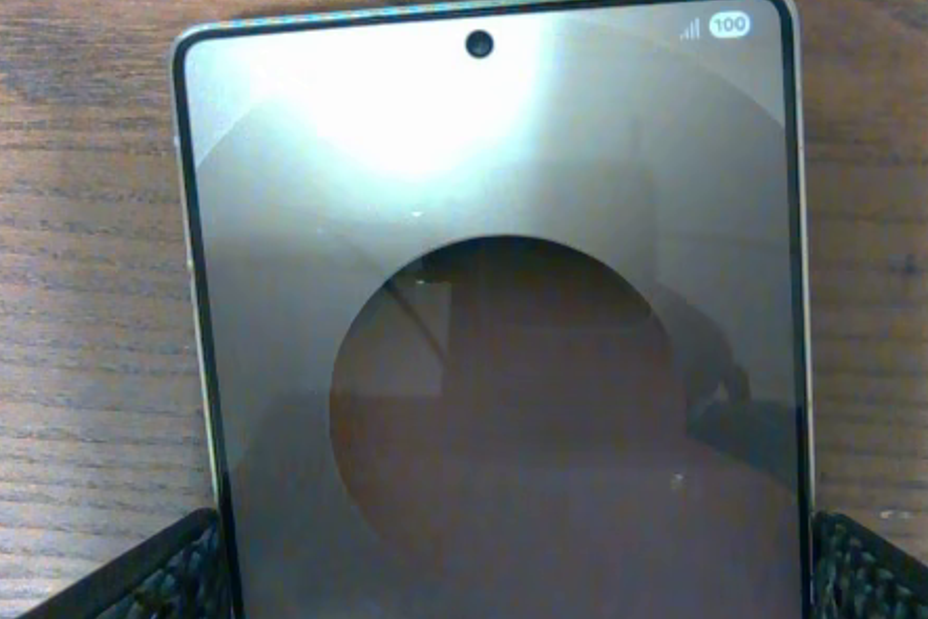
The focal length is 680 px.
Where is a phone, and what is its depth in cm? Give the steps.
Position in the image: (492, 175)
Edge pixels: (200, 355), (806, 334)
Apparent size = sqrt((806 - 200)**2 + (355 - 334)**2) = 606 px
Actual size ~ 8.0 cm
Depth = focal length * actual size / apparent size = 680 * 8.0 / 606 = 9.0 cm
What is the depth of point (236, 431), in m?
0.091
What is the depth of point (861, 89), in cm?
9.3
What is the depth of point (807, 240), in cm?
9.0
